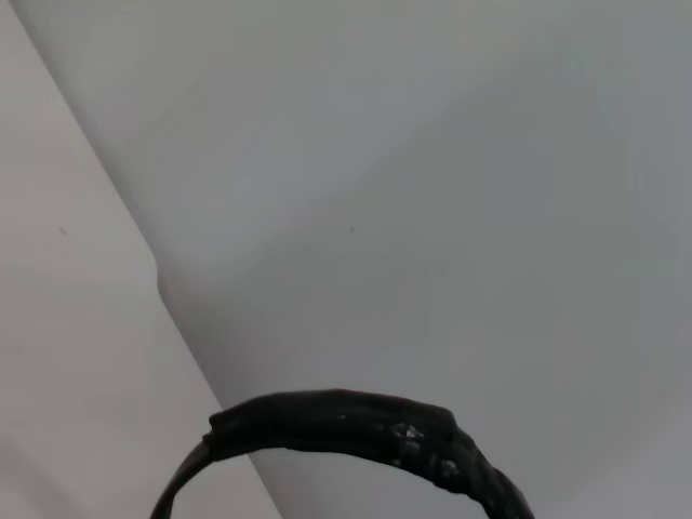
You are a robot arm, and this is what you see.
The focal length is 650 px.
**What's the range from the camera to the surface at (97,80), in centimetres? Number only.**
64.1

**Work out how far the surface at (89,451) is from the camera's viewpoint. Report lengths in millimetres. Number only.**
353

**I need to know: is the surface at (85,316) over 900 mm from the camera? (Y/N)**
N

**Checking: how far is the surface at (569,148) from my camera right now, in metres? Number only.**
0.447

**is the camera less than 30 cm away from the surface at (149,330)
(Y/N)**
N

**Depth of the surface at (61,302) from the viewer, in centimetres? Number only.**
42.0

